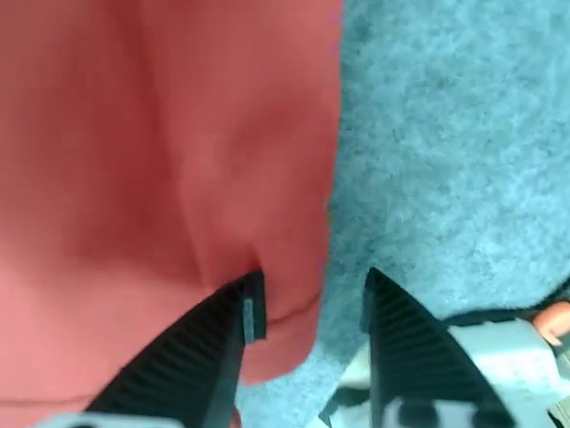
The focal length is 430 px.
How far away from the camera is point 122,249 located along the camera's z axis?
0.125 metres

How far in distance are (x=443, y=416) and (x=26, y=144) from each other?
0.348ft

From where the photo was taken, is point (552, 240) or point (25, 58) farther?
point (552, 240)

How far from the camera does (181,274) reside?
0.134 meters

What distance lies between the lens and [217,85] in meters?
0.106

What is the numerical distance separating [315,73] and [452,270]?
3.77 inches

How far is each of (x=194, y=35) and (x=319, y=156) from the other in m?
0.044

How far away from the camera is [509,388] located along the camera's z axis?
182 millimetres

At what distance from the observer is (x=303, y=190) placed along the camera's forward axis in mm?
124

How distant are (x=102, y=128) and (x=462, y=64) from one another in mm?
96

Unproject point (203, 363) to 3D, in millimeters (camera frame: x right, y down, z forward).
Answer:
(-18, 32, 94)

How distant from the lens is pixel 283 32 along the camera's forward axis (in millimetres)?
102

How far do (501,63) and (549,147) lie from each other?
0.036 meters

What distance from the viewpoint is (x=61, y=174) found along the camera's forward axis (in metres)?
0.110

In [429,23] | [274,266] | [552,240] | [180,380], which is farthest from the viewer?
[552,240]

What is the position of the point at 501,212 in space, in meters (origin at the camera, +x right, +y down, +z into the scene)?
(0.075, -0.001, 0.149)

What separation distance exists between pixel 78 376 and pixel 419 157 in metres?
0.134

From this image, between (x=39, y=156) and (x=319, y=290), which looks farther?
(x=319, y=290)

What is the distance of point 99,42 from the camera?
0.097 metres

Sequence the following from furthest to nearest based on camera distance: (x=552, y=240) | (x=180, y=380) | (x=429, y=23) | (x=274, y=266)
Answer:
(x=552, y=240) → (x=274, y=266) → (x=429, y=23) → (x=180, y=380)

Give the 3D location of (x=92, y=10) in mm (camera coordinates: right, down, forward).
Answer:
(-41, -43, 93)

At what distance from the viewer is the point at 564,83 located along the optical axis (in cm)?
12.6
